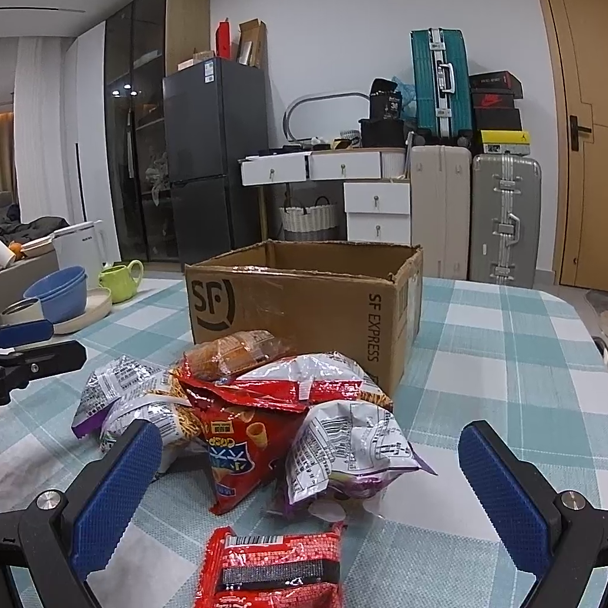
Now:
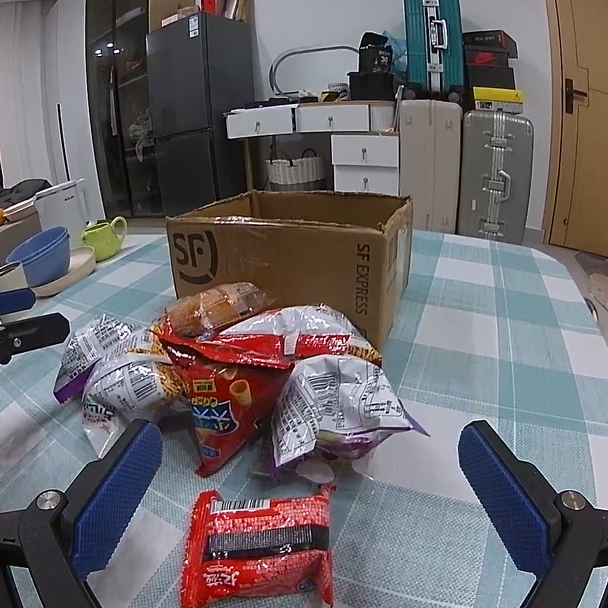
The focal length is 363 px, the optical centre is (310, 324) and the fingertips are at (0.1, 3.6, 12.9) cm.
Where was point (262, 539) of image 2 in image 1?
[275, 572]
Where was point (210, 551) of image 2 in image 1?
[223, 583]
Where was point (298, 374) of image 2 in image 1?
[312, 418]
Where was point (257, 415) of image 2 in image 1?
[272, 456]
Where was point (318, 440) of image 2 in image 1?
[331, 480]
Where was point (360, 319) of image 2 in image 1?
[372, 367]
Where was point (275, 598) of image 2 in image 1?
out of view
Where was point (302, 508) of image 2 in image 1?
[314, 544]
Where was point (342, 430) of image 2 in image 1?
[354, 471]
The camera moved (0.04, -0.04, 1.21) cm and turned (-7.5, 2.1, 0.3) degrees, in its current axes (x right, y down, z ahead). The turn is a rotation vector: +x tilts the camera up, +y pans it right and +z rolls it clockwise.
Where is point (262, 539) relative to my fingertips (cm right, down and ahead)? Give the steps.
In image 1: (275, 572)
Lens distortion: too large to triangulate
Depth ≈ 15.8 cm
Right of the camera ≈ -2.4 cm
Down from the camera ≈ 10.8 cm
From the fingertips = (right, down, depth) - fingertips = (-2.4, 10.8, 15.8) - (0.1, 3.6, 12.9) = (-2.5, 7.2, 2.9) cm
Would closing now pinch that exact spot? no
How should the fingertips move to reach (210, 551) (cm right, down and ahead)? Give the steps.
In image 1: (223, 583)
Lens distortion: too large to triangulate
Depth ≈ 15.5 cm
Right of the camera ≈ -5.2 cm
Down from the camera ≈ 11.7 cm
From the fingertips = (right, down, depth) - fingertips = (-5.2, 11.7, 15.5) - (0.1, 3.6, 12.9) = (-5.3, 8.1, 2.6) cm
Would closing now pinch that exact spot? no
